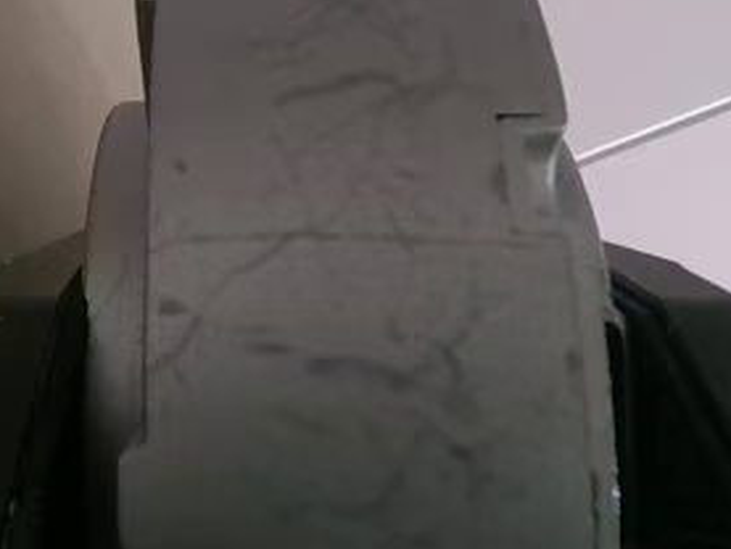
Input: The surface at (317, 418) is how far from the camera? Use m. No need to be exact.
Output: 0.07
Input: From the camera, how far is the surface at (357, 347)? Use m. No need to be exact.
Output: 0.07
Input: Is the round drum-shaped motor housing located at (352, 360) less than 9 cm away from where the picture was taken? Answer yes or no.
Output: yes
